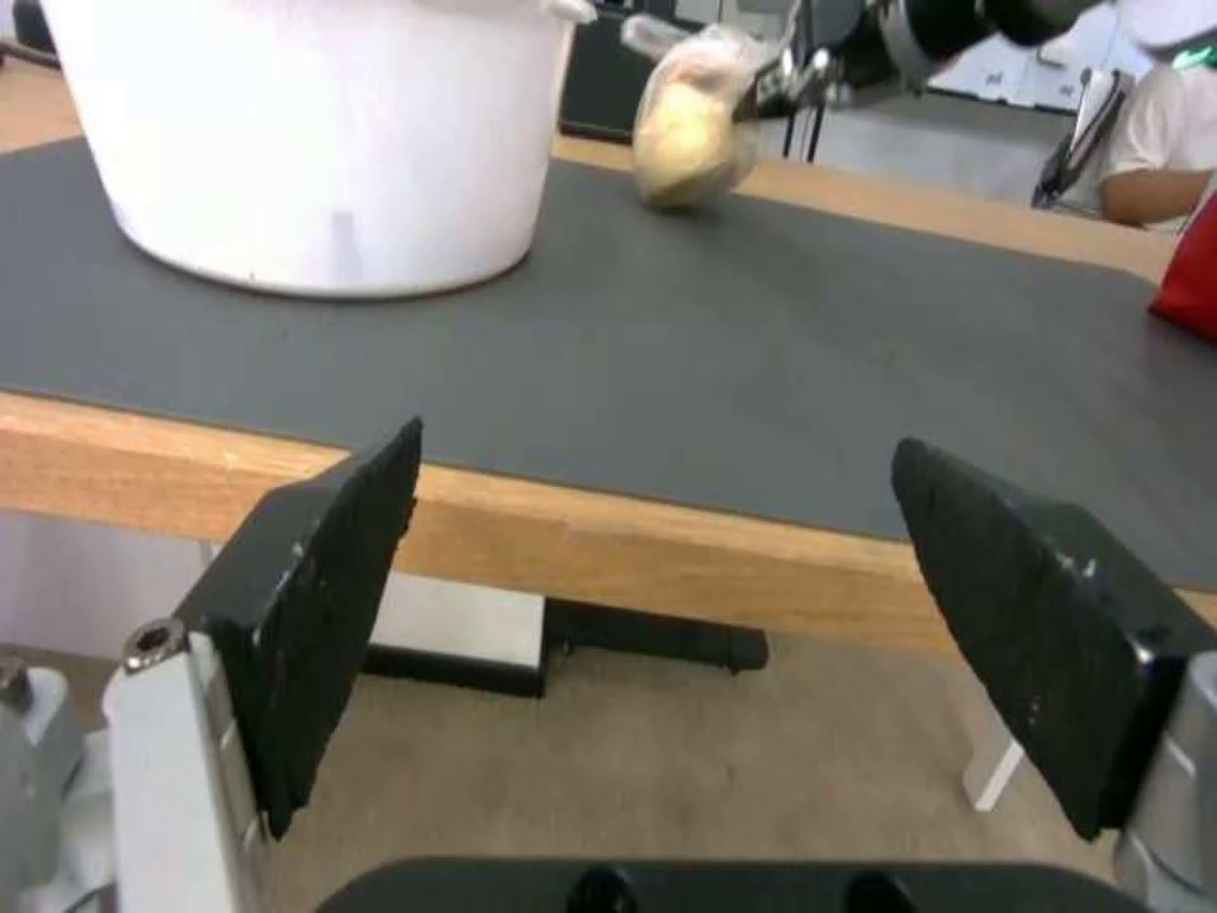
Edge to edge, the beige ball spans 68 millimetres.
